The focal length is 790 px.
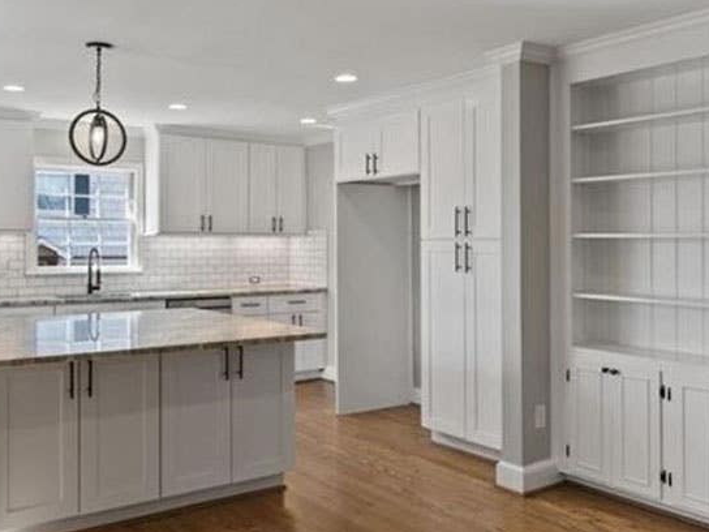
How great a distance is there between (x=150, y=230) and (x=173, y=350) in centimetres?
384

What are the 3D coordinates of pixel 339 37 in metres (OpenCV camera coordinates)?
(-0.09, -1.20, 4.19)

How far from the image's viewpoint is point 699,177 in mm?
4275

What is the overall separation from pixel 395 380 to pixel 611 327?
232cm

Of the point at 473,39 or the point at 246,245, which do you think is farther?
the point at 246,245

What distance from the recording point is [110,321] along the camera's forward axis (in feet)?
15.1

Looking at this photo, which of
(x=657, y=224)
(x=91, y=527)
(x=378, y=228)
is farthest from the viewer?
(x=378, y=228)

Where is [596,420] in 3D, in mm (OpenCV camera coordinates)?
(1307, 846, 4428)

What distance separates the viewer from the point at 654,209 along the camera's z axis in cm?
448

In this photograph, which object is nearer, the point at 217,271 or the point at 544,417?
the point at 544,417

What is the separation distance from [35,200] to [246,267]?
225 cm

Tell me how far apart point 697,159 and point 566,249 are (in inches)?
31.4

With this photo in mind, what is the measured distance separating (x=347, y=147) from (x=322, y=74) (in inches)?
46.4

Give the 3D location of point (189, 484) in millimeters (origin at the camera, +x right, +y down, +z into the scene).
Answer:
(-857, 1131, 4006)

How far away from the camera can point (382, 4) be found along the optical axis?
367cm

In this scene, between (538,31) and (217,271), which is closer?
(538,31)

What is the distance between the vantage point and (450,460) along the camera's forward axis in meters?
5.06

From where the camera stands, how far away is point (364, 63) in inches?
188

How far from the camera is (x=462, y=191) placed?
5168 mm

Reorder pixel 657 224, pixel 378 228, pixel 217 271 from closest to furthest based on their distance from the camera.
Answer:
pixel 657 224
pixel 378 228
pixel 217 271

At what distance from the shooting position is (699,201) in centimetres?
428

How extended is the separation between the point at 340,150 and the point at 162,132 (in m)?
1.78

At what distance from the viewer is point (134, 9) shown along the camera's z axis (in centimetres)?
363
